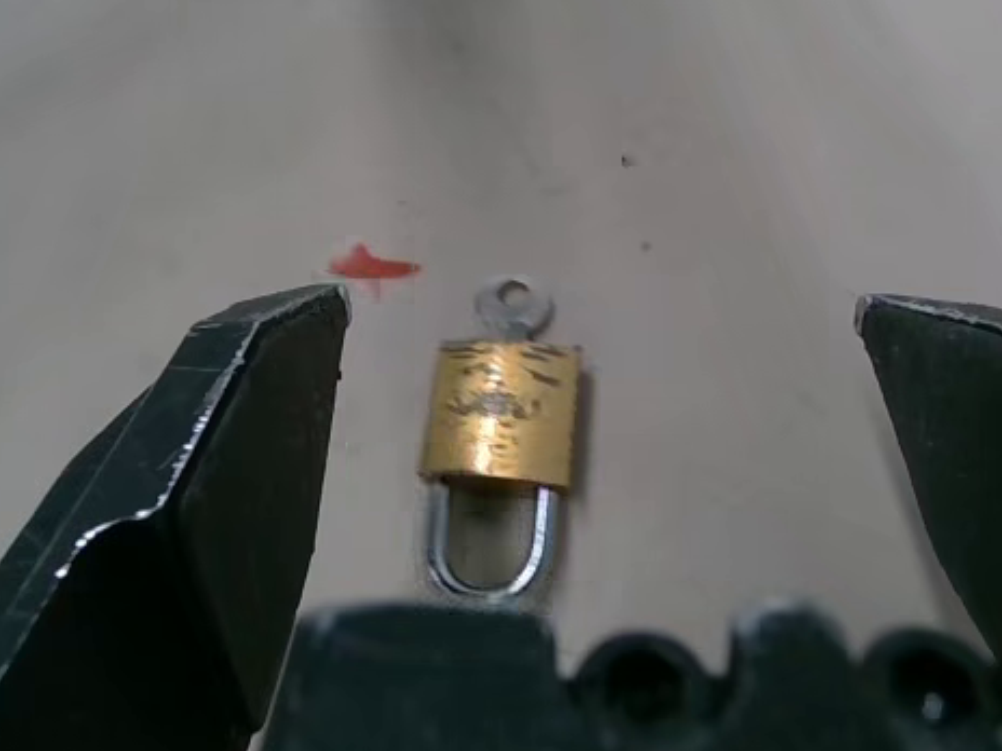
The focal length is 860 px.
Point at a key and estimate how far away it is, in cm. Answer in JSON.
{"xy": [512, 305], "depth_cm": 13.2}
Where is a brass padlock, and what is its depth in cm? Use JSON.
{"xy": [499, 419], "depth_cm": 11.3}
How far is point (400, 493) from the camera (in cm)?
11.8
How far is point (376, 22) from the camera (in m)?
0.166
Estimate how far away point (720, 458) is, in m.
0.116
